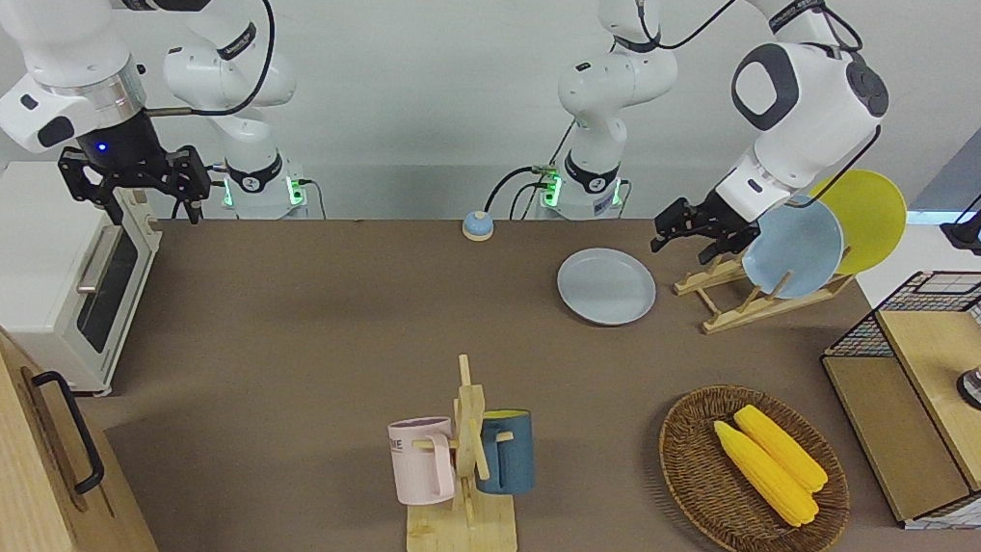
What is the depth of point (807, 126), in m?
0.714
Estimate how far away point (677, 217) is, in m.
0.877
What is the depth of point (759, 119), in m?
0.756
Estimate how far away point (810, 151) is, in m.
0.724
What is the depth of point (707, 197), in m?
0.866
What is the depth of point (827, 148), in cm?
71.5
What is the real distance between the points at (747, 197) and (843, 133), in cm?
12.0
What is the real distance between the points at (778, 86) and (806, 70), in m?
0.032
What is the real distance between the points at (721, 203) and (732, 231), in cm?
8.0
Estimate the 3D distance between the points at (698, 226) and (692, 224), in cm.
1.0
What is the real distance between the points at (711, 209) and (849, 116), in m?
0.205
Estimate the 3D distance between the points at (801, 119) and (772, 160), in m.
0.057
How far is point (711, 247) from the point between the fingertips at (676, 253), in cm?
5.4
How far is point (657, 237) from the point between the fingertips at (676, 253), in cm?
6.1
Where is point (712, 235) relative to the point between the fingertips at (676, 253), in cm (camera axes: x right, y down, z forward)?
3.0, -2.1, -6.0
